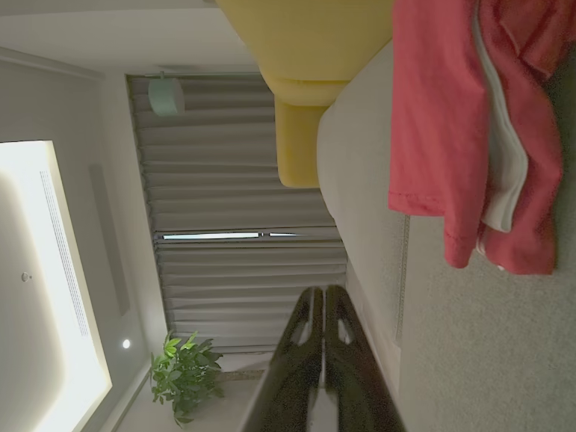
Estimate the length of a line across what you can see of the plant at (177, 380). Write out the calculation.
True size ≈ 58.8 cm
Opposite edges: (152, 382), (217, 378)
Size in pixels = √((217 − 152)² + (382 − 378)²) = 65 px
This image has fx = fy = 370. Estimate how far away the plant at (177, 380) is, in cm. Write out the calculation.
Depth = focal length × true size / size in pixels = 370 × 58.8 / 65 = 334.7 cm
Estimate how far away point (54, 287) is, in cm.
266.2
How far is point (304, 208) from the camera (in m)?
3.788
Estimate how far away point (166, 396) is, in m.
3.419
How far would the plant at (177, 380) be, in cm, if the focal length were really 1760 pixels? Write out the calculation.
Depth = focal length × true size / size in pixels = 1760 × 58.8 / 65 = 1592.1 cm
